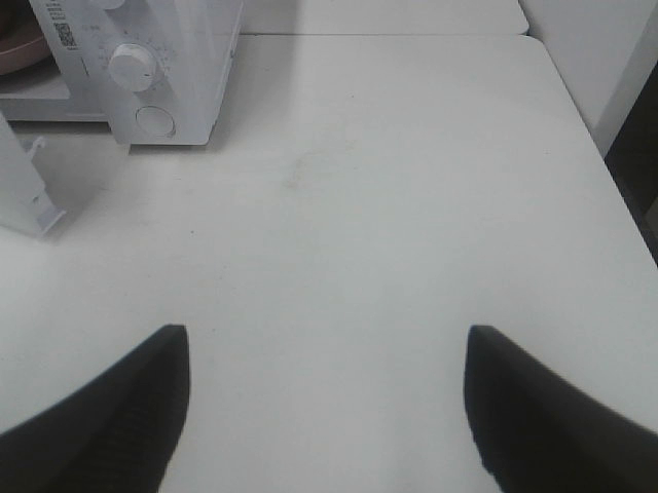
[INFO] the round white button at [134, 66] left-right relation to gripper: Left.
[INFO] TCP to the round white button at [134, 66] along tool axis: 35.5 cm.
